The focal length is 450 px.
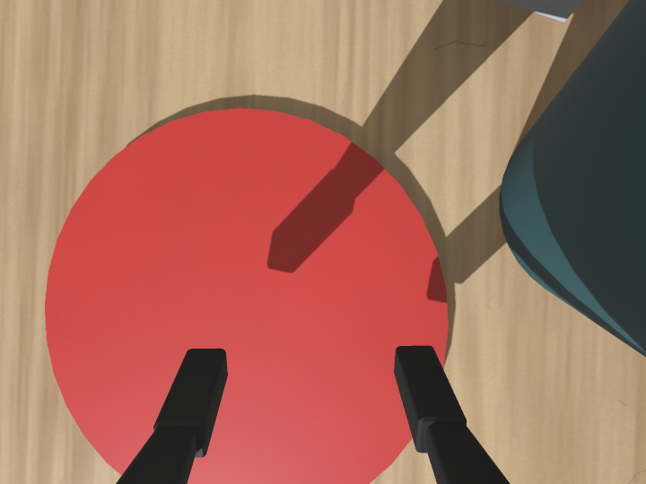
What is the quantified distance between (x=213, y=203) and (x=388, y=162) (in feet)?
0.149

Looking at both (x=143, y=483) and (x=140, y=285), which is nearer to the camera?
(x=143, y=483)

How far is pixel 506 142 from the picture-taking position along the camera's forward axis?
0.354ft

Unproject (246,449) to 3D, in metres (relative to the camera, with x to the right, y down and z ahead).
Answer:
(-0.019, 0.052, 0.112)

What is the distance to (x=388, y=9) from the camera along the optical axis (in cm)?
11.1

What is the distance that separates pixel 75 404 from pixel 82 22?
10.3 centimetres

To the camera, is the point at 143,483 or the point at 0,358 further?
the point at 0,358

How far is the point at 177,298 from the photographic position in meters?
0.114

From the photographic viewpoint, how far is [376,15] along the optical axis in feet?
0.366

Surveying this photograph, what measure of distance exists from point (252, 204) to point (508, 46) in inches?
2.88

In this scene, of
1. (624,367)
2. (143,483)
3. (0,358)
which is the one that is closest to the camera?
(143,483)

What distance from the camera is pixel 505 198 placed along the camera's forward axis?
0.099m

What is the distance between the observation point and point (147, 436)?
0.115 meters

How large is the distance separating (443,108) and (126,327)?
0.322 ft

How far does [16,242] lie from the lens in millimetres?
124

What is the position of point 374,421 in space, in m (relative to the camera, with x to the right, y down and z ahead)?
(0.013, 0.044, 0.108)

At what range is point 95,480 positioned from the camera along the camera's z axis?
0.122 metres

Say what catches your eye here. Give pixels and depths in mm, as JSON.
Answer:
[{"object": "coaster", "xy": [252, 282], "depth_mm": 112}]
